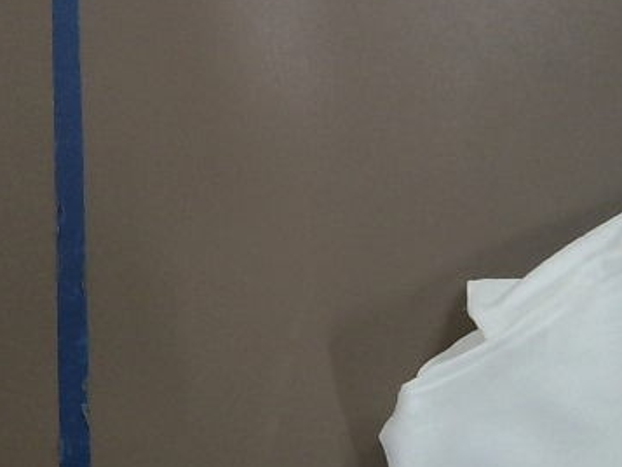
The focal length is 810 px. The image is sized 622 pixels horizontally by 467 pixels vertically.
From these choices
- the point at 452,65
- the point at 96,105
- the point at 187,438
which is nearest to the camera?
the point at 187,438

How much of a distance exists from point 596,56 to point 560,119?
33mm

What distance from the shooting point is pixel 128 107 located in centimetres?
29.6

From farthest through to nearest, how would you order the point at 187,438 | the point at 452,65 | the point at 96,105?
the point at 452,65 → the point at 96,105 → the point at 187,438

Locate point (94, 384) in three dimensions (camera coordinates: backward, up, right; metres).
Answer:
(-0.272, -0.050, -0.072)

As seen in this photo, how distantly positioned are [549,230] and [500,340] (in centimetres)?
5.0

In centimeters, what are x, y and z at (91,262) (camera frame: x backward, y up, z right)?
(-28.1, -1.0, -7.6)

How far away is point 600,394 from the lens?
0.284 metres

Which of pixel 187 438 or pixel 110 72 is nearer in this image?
pixel 187 438

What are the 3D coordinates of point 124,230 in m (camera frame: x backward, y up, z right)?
(-0.285, 0.001, -0.065)

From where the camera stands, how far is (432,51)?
0.316 meters

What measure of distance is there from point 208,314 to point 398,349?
0.068 m

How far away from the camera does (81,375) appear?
0.891ft

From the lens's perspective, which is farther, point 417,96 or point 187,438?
point 417,96

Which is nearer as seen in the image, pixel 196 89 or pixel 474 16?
pixel 196 89

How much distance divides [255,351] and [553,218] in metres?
0.123

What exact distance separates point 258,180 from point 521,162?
0.331ft

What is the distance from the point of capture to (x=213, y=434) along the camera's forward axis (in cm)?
27.2

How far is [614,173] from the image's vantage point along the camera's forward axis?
31.3 centimetres

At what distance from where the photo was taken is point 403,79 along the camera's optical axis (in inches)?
12.28

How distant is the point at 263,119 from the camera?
0.301 metres

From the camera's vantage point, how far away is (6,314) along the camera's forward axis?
0.274m

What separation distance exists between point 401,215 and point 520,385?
0.073 metres
